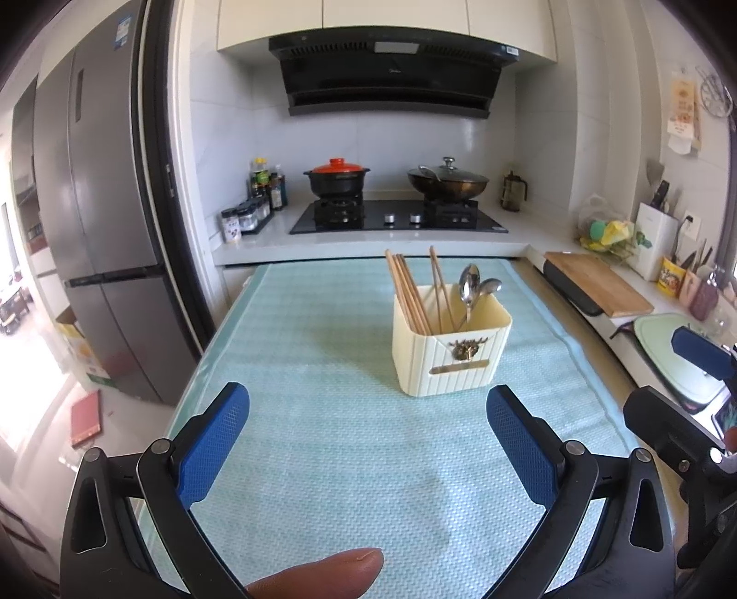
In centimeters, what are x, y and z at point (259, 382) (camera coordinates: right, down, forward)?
(-18.3, 13.3, 44.9)

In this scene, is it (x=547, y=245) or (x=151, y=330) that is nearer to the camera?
(x=547, y=245)

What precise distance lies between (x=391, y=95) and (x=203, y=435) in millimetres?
1272

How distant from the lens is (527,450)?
0.07 metres

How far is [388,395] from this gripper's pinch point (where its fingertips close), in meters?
0.32

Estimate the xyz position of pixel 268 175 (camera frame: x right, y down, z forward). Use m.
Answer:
(-0.427, -0.561, 1.100)

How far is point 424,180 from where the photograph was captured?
3.015ft

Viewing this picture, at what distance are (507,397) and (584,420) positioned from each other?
422 millimetres

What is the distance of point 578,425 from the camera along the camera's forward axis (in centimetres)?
33.2

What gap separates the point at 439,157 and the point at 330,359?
1.12 metres

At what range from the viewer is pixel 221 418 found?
8.4 centimetres

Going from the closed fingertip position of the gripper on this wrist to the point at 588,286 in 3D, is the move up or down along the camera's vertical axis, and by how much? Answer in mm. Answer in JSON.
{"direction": "up", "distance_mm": 78}

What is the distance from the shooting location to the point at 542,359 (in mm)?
467

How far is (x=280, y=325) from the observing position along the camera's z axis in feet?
1.90

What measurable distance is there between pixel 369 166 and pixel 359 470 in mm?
1229

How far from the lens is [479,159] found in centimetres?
117.3

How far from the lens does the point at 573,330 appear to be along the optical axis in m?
0.53

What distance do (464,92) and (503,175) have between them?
0.48 metres

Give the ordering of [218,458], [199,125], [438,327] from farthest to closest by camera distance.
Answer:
[199,125], [438,327], [218,458]

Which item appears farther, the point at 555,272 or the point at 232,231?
the point at 232,231

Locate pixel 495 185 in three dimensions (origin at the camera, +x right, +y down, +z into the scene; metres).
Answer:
(0.651, -0.597, 1.235)

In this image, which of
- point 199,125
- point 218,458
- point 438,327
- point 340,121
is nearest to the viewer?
point 218,458

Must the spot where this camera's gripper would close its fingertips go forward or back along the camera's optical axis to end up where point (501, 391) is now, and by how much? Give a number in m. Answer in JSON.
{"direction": "back", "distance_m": 0.033}

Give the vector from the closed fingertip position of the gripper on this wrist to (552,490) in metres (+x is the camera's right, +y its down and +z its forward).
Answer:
(0.053, 0.018, -0.076)

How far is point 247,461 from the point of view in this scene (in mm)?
324

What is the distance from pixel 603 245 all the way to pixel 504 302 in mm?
524

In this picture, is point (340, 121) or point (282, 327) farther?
point (340, 121)
